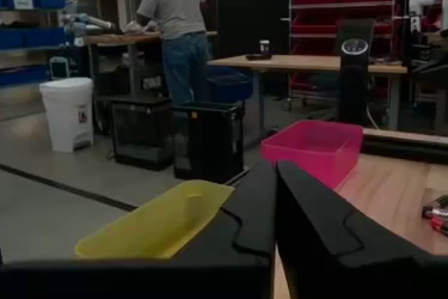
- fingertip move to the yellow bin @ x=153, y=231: Left by 0.11 m, down by 0.22 m, forward by 0.26 m
